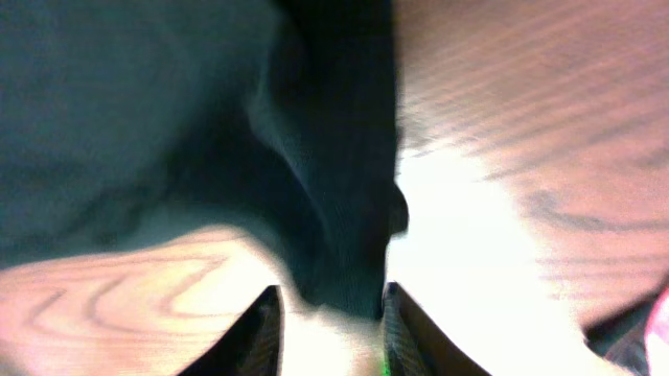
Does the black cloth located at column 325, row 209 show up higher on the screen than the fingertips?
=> Yep.
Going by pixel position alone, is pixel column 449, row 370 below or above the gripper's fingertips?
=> Below.
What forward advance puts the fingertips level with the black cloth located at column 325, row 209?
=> Approx. 0.097 m.
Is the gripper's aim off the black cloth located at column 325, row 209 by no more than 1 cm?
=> nope
